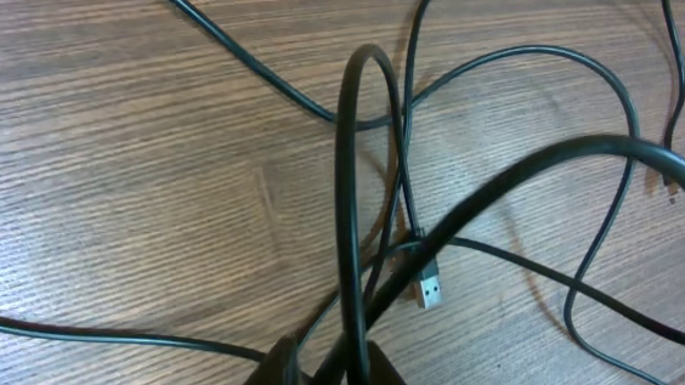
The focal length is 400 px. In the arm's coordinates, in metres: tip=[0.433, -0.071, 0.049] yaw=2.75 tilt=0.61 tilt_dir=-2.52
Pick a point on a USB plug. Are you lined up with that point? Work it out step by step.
USB plug: at (430, 292)
Where the gripper would land if lowered vertically: (273, 313)
Gap right in the image ≈ 0.070 m
Gap up in the image ≈ 0.006 m
Image right, in the arm's axes = (cos(yaw), sin(yaw)) = (cos(2.75), sin(2.75)) = (-0.924, 0.382)
Image up, in the arm's axes = (-sin(yaw), cos(yaw)) = (-0.382, -0.924)
Move = gap right × image right + gap up × image up = 0.070 × (-0.924, 0.382) + 0.006 × (-0.382, -0.924) = (-0.067, 0.021) m
New position = tip + move = (0.433, -0.071) + (-0.067, 0.021) = (0.366, -0.050) m
Distance to move = √((-0.067)² + 0.021²) = 0.070 m
Lined up (within 0.02 m)? 0.070 ≥ 0.02, so no
